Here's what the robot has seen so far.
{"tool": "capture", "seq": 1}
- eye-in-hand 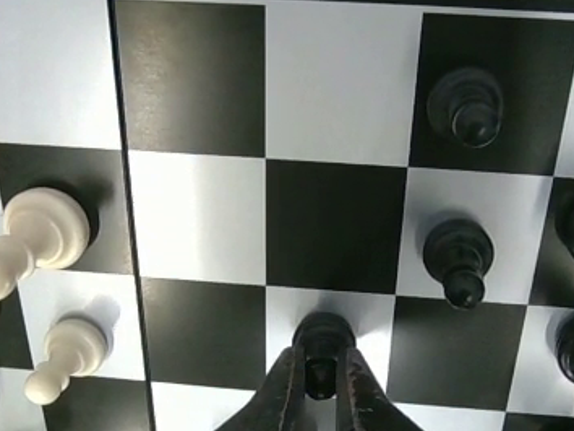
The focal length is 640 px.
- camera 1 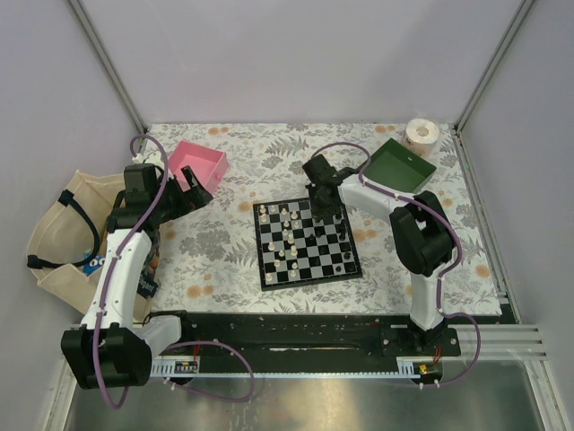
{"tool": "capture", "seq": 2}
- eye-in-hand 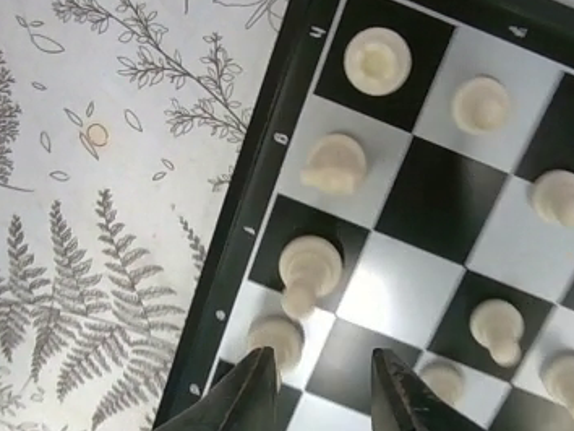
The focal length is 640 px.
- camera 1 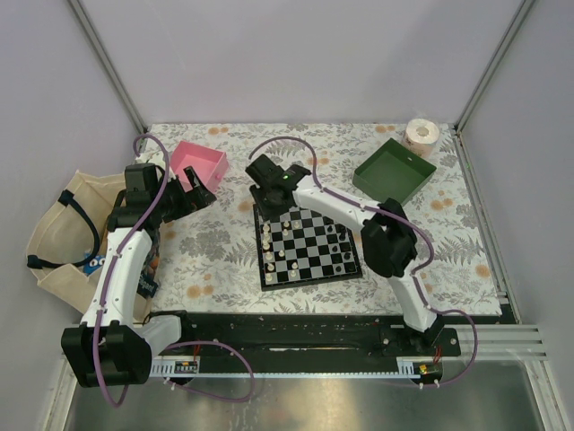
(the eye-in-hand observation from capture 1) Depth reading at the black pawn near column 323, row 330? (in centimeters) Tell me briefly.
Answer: That's 15.2 centimeters.
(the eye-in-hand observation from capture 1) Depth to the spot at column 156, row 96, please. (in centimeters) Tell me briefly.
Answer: The spot at column 156, row 96 sits about 14.3 centimeters away.
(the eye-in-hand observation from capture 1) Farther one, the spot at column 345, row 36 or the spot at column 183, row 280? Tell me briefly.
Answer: The spot at column 183, row 280, it's more distant.
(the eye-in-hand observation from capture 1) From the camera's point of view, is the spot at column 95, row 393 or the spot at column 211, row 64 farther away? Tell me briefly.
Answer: That's the spot at column 95, row 393.
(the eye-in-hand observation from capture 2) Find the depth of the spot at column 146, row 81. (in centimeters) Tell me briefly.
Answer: 21.6 centimeters, roughly.
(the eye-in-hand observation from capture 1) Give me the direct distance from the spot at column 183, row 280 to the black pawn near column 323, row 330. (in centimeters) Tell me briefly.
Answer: Straight line: 3.7 centimeters.
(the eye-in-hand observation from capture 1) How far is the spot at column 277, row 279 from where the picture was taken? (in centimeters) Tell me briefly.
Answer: 15.4 centimeters from the camera.
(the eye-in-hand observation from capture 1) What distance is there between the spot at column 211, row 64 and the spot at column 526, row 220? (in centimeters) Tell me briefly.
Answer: roughly 7.7 centimeters
